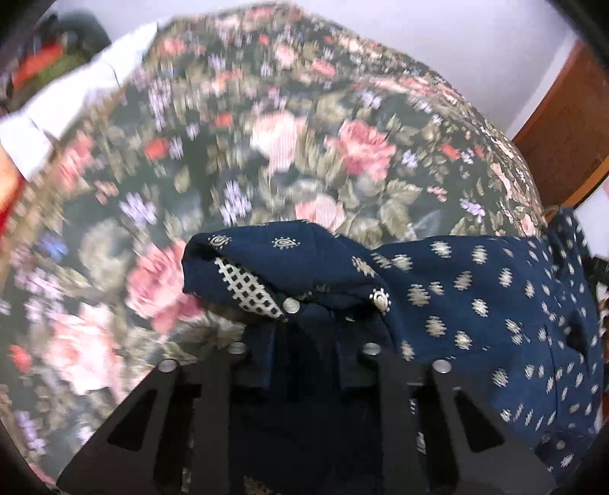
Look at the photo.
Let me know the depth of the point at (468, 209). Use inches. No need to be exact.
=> 6 inches or so.
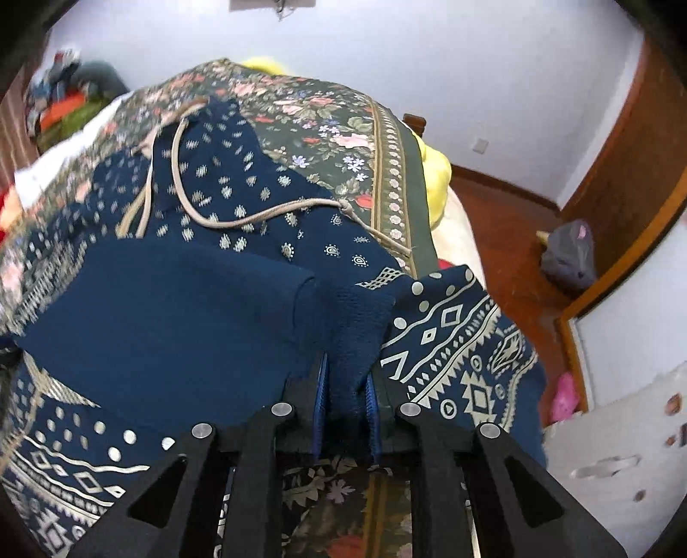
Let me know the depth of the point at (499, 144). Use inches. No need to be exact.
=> 49 inches or so.
